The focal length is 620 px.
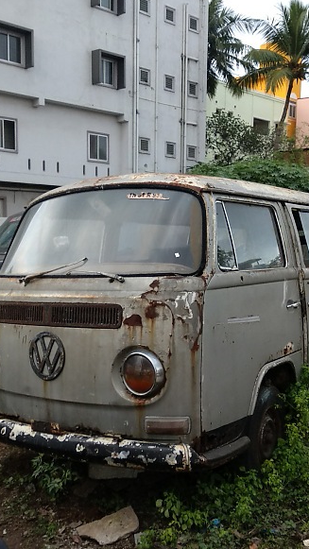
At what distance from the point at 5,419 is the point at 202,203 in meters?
1.79

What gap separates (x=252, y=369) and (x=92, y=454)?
112 centimetres

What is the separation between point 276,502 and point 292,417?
2.30 ft

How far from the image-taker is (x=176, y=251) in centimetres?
359

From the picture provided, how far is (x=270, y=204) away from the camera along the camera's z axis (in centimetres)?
450

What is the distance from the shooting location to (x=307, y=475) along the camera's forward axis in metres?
3.90

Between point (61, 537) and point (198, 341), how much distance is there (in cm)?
145

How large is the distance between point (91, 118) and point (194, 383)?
2360 centimetres

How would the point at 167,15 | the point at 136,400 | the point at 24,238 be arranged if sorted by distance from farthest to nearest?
the point at 167,15, the point at 24,238, the point at 136,400

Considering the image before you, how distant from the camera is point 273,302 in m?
4.14

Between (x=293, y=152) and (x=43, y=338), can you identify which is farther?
(x=293, y=152)

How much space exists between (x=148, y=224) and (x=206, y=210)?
356 mm

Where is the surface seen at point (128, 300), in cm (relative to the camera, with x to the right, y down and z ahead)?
(-14, 14, 336)

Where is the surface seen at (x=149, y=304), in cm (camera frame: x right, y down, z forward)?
(-2, 16, 331)

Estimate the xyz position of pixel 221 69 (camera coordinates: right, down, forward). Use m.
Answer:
(3.48, -10.62, 32.38)

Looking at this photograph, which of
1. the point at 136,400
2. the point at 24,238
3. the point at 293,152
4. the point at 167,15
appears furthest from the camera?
the point at 167,15

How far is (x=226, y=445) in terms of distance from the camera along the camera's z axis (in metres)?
3.51

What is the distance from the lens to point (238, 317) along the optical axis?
3.67 metres

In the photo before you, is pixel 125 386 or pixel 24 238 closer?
pixel 125 386

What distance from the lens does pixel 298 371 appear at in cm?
447

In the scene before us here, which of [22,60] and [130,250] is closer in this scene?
[130,250]

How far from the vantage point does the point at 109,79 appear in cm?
2616

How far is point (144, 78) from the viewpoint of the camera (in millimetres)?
27307
